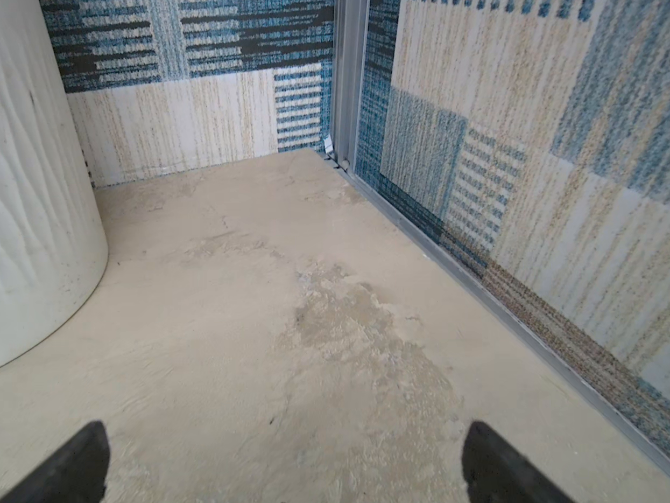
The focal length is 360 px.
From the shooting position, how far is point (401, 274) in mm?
337

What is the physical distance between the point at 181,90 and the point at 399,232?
31.3 centimetres

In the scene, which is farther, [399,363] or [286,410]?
[399,363]

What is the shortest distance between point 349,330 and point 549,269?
18.0 centimetres

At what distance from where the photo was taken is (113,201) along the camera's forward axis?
0.40 metres

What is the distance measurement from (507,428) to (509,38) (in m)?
0.27

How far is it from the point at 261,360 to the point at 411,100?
0.32m

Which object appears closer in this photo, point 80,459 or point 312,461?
point 80,459

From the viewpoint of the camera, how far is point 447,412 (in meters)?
0.24

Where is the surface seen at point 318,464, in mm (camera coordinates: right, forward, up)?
(-11, 208, -112)

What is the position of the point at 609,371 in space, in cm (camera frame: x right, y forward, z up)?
(20.7, 31.1, -8.5)

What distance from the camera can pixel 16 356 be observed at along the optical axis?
0.23 m

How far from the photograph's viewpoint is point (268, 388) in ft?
0.79

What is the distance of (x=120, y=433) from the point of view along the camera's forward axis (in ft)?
0.68

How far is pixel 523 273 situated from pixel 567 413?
134 mm

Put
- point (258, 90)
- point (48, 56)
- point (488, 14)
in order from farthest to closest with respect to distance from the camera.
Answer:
point (258, 90) > point (488, 14) > point (48, 56)

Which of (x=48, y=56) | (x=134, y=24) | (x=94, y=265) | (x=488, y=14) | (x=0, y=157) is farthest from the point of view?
(x=134, y=24)

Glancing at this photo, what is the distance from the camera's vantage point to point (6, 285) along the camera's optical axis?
211 millimetres

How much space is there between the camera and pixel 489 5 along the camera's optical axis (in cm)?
31.6

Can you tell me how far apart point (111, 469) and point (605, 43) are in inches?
15.22

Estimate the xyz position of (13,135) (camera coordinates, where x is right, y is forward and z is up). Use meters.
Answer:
(-0.193, 0.192, 0.065)

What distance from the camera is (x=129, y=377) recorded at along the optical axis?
23.5cm

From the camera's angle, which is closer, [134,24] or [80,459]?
[80,459]
